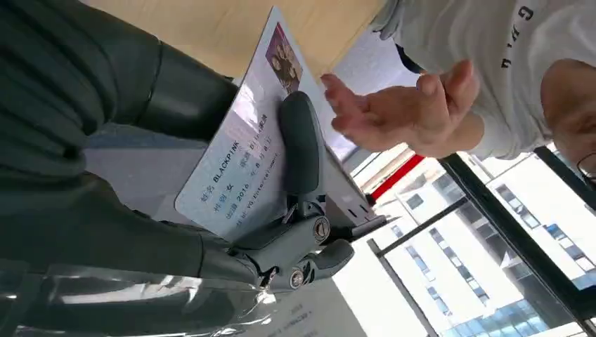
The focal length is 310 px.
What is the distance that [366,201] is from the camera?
1.491 m

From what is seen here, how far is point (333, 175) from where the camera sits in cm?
151.4

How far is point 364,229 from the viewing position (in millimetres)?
1243

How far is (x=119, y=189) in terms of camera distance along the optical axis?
183.0 cm

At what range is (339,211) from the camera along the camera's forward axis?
4.145 ft

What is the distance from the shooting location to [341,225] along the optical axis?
1.244 metres

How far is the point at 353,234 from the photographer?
116.6cm

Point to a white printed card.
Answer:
[235,171]
